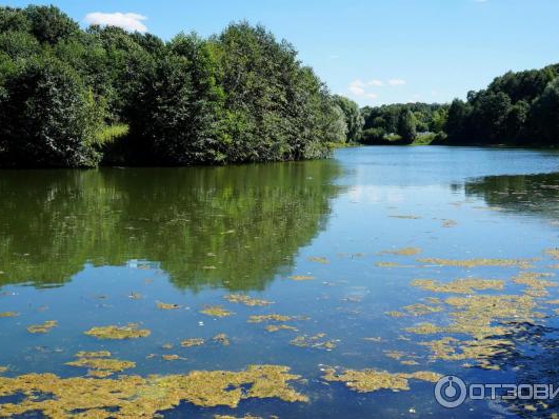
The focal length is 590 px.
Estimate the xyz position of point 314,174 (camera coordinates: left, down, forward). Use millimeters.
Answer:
(-2358, -2398, 39766)

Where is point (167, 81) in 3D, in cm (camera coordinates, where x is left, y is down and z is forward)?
(834, -955, 4363)

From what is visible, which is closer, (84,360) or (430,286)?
(84,360)

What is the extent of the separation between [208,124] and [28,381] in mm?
39737

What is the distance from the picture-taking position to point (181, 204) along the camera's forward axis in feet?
71.1

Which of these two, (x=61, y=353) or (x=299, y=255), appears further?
(x=299, y=255)

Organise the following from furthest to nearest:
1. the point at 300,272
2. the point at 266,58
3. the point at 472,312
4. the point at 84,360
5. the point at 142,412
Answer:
1. the point at 266,58
2. the point at 300,272
3. the point at 472,312
4. the point at 84,360
5. the point at 142,412

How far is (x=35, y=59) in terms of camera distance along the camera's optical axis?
134ft

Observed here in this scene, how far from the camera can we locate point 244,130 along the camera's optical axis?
4883 cm

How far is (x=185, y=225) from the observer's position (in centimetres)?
1686

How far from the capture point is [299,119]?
59.2m

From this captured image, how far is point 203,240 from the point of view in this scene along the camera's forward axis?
14652 millimetres

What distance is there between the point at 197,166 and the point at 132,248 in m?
31.7

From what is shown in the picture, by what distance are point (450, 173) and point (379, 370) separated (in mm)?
36664

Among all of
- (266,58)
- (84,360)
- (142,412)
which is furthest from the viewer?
(266,58)

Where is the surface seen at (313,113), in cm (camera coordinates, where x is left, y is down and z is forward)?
(-357, -1021, 6202)

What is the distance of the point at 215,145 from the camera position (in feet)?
156

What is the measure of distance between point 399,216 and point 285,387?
13785 millimetres

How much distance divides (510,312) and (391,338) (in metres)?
2.28

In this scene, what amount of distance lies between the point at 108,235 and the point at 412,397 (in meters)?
11.0

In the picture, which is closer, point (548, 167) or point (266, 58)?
point (548, 167)

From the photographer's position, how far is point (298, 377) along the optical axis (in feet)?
21.3

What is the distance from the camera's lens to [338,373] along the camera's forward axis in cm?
660
